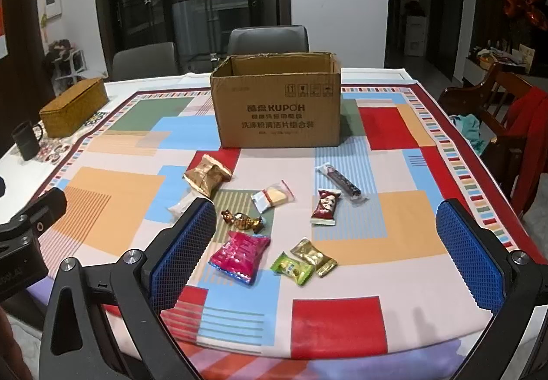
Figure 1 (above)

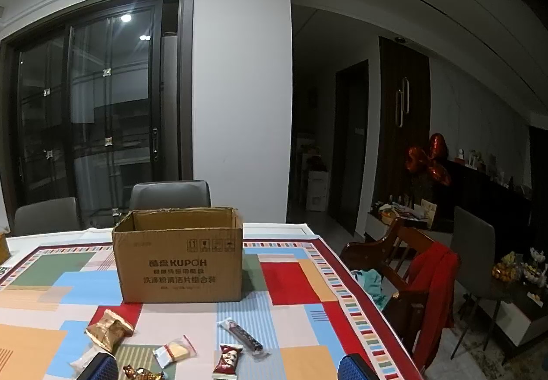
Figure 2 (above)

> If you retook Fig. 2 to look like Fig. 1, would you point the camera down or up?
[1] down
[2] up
[1]
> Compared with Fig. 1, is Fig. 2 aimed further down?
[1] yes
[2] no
[2]
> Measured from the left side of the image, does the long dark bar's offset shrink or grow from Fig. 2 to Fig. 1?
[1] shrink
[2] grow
[2]
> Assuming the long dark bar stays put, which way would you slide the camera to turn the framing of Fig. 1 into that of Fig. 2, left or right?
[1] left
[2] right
[2]
